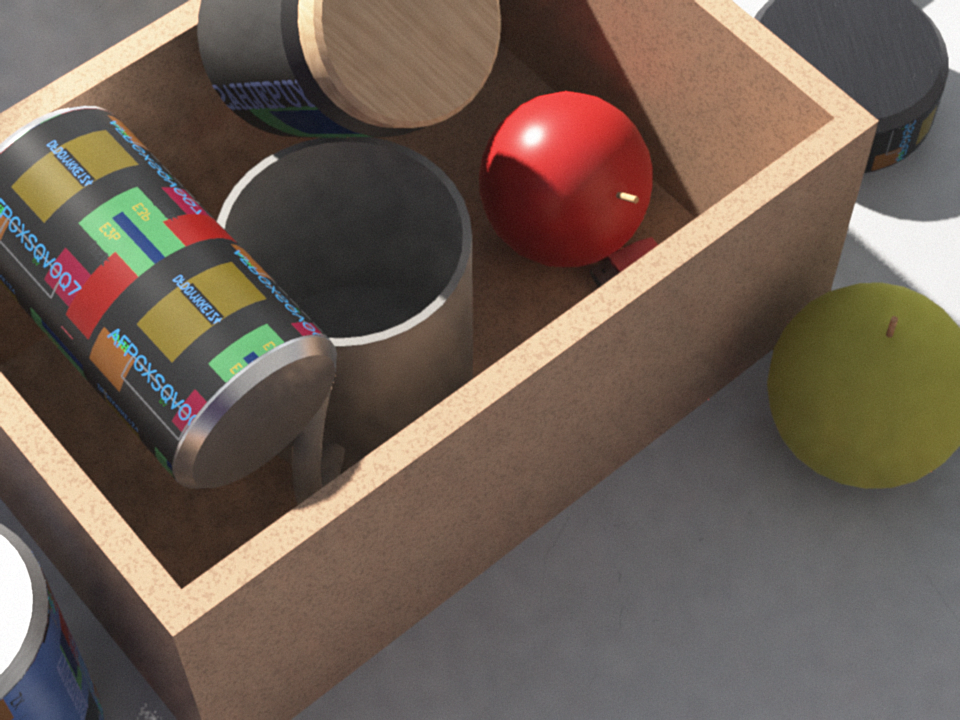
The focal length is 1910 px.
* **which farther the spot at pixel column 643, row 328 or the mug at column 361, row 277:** mug at column 361, row 277
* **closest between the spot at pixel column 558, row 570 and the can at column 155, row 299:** can at column 155, row 299
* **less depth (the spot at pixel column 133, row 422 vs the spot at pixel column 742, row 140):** spot at pixel column 133, row 422
